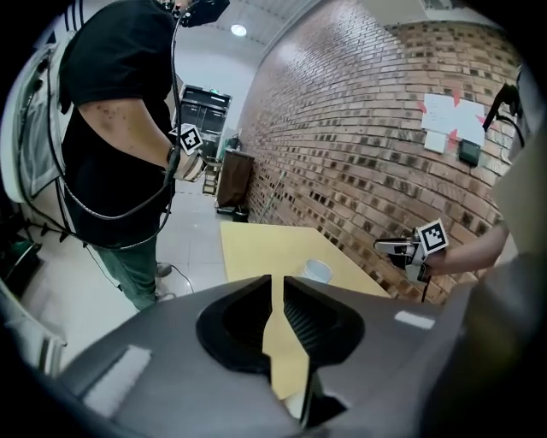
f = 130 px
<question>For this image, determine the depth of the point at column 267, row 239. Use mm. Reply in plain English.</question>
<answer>The camera is separated from the point at column 267, row 239 by 563 mm.</answer>
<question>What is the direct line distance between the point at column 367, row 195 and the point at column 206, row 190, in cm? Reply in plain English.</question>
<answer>The distance of the point at column 367, row 195 from the point at column 206, row 190 is about 304.4 cm.</answer>
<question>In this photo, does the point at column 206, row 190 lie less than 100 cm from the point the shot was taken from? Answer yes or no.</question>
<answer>no</answer>
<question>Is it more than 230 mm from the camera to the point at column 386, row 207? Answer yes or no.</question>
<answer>yes</answer>
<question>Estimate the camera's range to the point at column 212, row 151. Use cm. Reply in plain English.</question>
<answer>The estimated depth of the point at column 212, row 151 from the camera is 435.7 cm.</answer>
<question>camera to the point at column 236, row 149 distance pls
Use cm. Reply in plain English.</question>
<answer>The point at column 236, row 149 lies at roughly 253.4 cm from the camera.</answer>
